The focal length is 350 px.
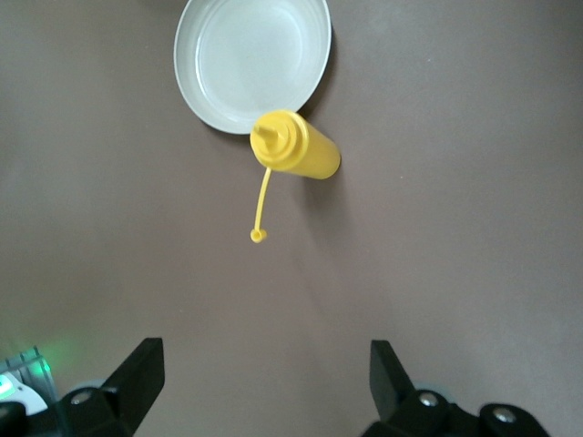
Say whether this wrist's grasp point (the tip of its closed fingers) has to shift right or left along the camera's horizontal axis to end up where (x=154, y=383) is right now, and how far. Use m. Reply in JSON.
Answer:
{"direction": "left", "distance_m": 0.045}

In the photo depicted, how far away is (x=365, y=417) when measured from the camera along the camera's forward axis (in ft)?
1.341

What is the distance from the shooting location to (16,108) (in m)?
0.564

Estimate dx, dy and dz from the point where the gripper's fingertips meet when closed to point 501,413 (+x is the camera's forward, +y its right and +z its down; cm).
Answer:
(-6.8, 6.7, -0.7)

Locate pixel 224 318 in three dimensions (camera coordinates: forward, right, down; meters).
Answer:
(0.463, -0.091, 0.129)

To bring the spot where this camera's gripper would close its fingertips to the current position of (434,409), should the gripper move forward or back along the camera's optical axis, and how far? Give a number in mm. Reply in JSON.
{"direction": "back", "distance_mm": 65}

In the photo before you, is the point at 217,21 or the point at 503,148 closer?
the point at 503,148

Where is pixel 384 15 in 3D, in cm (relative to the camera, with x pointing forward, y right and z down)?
(37.6, 9.8, -22.0)

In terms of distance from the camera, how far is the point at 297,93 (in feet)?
1.307

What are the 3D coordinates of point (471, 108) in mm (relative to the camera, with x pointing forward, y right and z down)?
(354, 180, -113)

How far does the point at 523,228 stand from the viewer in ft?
1.135

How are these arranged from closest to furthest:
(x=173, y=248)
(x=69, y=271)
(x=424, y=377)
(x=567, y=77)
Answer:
(x=567, y=77), (x=424, y=377), (x=173, y=248), (x=69, y=271)

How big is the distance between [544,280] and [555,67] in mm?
204

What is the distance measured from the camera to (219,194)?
455 millimetres

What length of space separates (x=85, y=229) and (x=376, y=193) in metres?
0.436

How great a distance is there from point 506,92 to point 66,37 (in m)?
0.594

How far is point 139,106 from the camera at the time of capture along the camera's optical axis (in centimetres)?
48.7

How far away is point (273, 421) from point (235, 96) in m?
0.414

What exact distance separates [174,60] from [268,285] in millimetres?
301

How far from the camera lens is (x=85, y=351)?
549 mm

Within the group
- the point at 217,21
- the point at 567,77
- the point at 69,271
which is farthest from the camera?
the point at 69,271

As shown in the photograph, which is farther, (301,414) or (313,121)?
(301,414)

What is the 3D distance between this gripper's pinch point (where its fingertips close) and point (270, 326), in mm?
289

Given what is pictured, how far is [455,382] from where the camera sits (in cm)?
37.4

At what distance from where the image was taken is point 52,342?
0.570 metres

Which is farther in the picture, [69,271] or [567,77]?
[69,271]

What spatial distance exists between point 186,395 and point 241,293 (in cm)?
17.8
